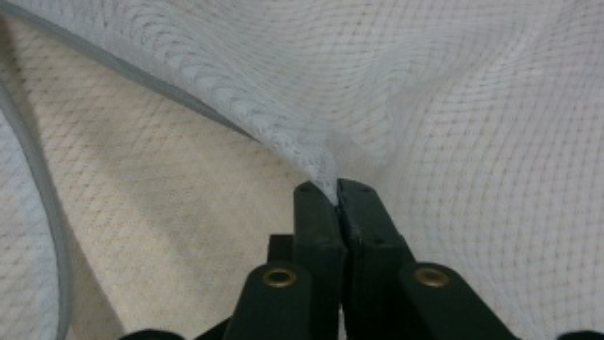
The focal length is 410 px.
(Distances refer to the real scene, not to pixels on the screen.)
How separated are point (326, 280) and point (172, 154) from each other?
0.119 meters

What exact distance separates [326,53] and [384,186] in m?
0.072

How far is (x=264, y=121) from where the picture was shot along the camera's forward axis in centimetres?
12.2

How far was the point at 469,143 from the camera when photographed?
0.192 metres

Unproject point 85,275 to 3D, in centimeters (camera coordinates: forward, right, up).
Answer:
(16.1, -8.7, -4.3)

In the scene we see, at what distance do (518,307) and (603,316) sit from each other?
0.118 feet

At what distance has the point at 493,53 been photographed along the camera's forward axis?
0.212m

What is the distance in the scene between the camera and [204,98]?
5.47 inches

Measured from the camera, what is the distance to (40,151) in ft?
0.557

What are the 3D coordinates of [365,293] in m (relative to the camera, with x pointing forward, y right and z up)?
(0.077, 0.012, -0.024)

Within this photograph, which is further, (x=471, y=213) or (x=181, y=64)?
(x=471, y=213)

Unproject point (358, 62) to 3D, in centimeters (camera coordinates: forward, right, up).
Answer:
(19.7, 2.7, 5.1)

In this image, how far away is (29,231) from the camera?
156 millimetres

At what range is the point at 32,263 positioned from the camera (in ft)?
0.492

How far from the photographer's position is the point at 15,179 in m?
0.162

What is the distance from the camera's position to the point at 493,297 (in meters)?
0.172

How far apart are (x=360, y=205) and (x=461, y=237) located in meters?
0.107

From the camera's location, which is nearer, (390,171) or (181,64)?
(181,64)

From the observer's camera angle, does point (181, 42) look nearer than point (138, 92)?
Yes

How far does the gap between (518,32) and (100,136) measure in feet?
0.695

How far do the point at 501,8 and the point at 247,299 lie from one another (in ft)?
0.722
